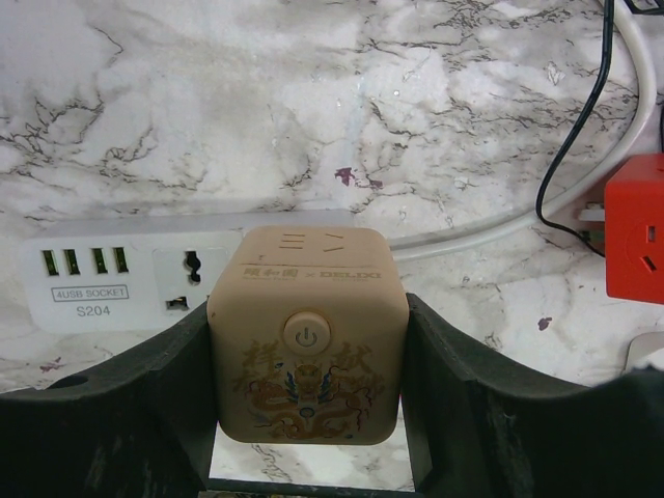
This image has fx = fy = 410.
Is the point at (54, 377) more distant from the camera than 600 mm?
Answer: no
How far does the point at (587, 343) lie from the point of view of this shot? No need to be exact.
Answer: Relative to the camera, the point at (587, 343) sits at a depth of 254 mm.
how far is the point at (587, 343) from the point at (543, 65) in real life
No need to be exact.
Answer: The point at (587, 343) lies at a distance from the point at (543, 65) of about 170 mm.
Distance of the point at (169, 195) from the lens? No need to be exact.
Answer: The distance from the camera to the point at (169, 195) is 207 mm.
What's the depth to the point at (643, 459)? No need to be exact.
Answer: The distance from the camera to the point at (643, 459) comes out to 33 mm.
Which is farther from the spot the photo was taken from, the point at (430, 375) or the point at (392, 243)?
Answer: Comparing how far the point at (430, 375) and the point at (392, 243) are from the camera, the farther is the point at (392, 243).
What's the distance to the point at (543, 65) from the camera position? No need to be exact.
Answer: The depth of the point at (543, 65) is 200 mm.
